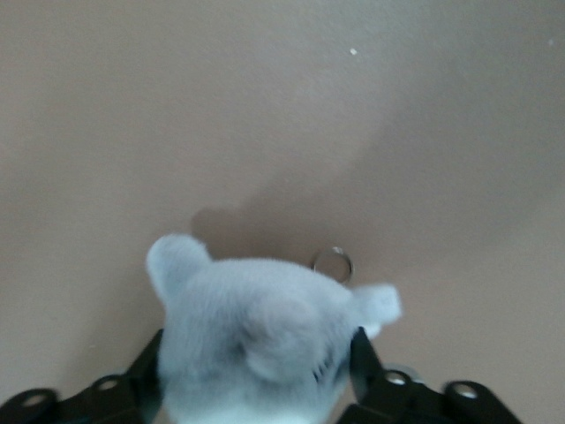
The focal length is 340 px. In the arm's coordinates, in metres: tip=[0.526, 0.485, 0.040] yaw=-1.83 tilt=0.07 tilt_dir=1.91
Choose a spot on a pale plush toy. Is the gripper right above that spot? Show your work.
Pale plush toy: pixel (256, 350)
Spot straight below the gripper: (261, 337)
Offset right in the image ~ 0.003 m
Offset up in the image ~ 0.017 m (as if seen from straight overhead; perspective puts the point's pixel below the landing spot)
Image right, in the arm's axes = (cos(yaw), sin(yaw)) = (cos(-1.83), sin(-1.83)) = (-0.256, -0.967)
Image up, in the arm's axes = (-sin(yaw), cos(yaw)) = (0.967, -0.256)
Move = offset right * image right + offset up * image up = 0.003 * (-0.256, -0.967) + 0.017 * (0.967, -0.256) = (0.016, -0.007) m
Goal = tip + move = (0.526, 0.485) + (0.016, -0.007) = (0.542, 0.478) m
Distance to move = sqrt(0.016**2 + (-0.007)**2) = 0.017 m
Lined up (within 0.02 m)? 0.017 < 0.02, so yes
